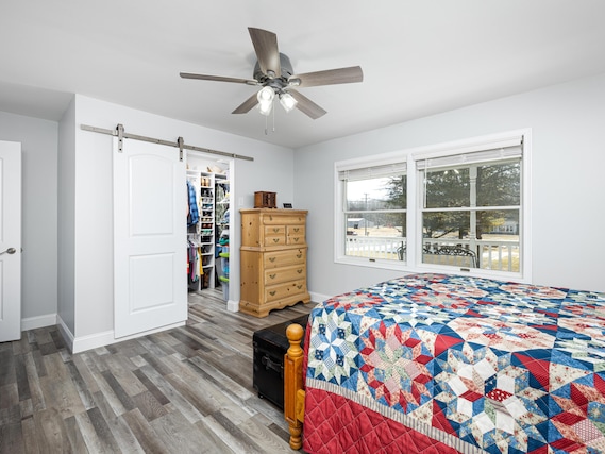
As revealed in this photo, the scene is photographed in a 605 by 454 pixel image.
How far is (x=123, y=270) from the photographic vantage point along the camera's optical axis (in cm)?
309

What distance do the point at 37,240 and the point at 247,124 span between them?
2894 millimetres

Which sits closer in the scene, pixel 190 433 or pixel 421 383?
pixel 421 383

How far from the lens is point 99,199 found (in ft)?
9.75

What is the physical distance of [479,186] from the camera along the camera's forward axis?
3.24m

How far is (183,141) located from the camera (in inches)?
140

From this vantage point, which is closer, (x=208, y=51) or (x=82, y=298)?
(x=208, y=51)

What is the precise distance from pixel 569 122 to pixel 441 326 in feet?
8.48

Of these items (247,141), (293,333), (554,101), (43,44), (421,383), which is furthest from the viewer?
(247,141)

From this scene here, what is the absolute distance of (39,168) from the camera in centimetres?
346

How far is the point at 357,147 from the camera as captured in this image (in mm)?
4121

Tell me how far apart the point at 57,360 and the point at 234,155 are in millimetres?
2956

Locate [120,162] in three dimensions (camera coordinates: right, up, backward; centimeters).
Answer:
(-192, 69, -306)

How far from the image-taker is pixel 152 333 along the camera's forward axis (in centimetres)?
332

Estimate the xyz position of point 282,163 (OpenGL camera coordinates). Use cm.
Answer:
(-34, 105, -481)

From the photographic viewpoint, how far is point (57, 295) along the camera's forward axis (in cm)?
356

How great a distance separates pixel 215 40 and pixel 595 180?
10.7 ft

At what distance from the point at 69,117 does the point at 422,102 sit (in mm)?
3694

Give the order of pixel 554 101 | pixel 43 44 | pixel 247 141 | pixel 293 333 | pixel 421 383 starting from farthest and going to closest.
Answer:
pixel 247 141 > pixel 554 101 > pixel 43 44 > pixel 293 333 > pixel 421 383

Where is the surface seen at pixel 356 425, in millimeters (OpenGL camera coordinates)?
(256, -944, -1387)

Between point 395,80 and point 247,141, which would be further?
point 247,141

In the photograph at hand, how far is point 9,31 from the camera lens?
1.88 m

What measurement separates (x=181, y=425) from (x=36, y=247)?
122 inches
